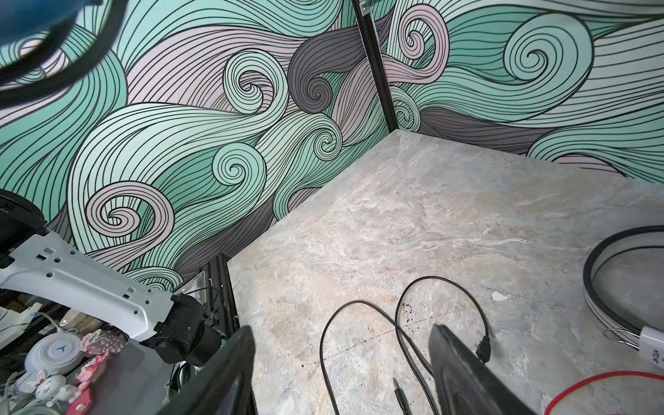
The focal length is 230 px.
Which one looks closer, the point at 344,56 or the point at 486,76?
the point at 486,76

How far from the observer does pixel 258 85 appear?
638mm

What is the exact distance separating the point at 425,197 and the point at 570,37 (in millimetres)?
349

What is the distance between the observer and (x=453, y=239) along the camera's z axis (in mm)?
455

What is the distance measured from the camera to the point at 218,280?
65.1 centimetres

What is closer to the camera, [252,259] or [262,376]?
[262,376]

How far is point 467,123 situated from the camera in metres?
0.633

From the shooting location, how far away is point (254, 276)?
0.611 metres

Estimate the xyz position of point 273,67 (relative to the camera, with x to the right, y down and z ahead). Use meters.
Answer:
(-0.185, -0.351, 0.639)

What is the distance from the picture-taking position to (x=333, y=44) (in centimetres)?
69.5

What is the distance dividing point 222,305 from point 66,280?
0.309 meters

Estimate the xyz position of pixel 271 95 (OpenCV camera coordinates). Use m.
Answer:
(-0.198, -0.288, 0.662)

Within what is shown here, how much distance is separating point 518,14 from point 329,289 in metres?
0.603

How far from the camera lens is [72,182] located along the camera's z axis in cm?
52.2

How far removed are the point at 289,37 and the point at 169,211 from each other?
55.2 centimetres

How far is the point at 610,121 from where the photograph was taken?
40.0 cm

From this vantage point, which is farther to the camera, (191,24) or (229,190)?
(229,190)
